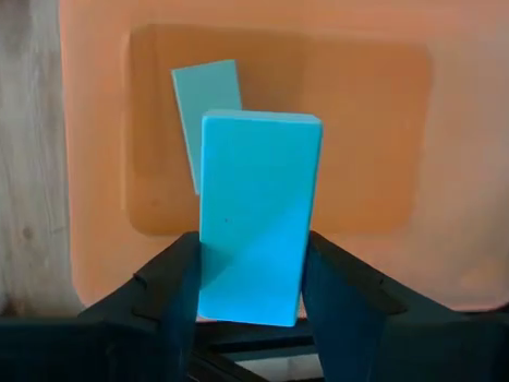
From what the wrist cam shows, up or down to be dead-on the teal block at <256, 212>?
up
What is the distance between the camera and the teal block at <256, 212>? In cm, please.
9.1
